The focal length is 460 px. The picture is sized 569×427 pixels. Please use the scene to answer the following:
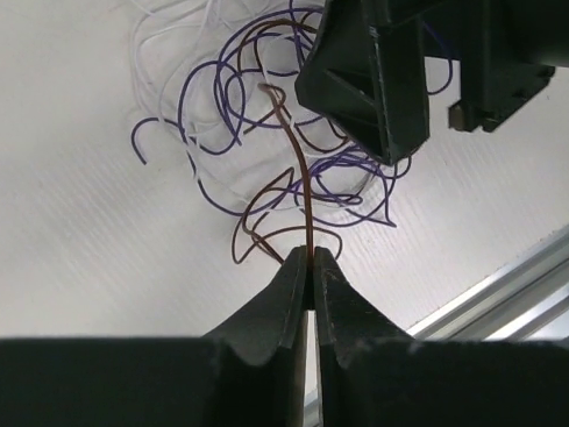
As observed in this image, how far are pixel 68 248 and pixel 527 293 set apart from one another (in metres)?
0.309

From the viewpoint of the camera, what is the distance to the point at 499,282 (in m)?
0.312

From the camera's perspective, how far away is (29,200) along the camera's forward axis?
0.269m

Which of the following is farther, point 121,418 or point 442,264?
point 442,264

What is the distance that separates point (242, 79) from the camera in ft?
0.870

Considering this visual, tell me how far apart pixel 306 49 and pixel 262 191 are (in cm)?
8.9

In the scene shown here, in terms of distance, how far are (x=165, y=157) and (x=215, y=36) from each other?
7.6 cm

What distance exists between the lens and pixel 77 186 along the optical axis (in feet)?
0.885

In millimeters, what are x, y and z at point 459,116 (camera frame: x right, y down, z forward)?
(60, -33, 153)

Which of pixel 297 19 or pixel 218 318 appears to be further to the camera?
pixel 218 318

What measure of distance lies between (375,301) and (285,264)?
0.644 ft

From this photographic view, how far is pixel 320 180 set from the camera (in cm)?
27.8

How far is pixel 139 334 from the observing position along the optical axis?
293mm

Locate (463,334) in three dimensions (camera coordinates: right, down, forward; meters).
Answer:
(0.127, 0.087, 0.319)

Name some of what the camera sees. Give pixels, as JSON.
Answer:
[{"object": "single brown strand", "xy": [307, 192]}]

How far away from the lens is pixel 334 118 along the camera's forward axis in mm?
202

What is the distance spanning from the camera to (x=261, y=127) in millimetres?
272
